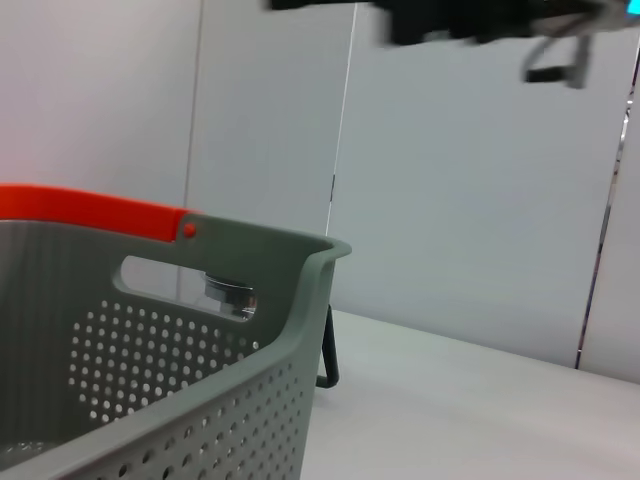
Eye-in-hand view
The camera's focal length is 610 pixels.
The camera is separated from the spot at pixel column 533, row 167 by 83.7 cm.
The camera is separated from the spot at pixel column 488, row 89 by 84.8 cm.
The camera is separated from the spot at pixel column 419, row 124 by 89.1 cm.
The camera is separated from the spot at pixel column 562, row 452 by 55.7 cm.
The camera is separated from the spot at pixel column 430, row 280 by 91.1 cm.
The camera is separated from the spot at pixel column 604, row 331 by 82.3 cm.
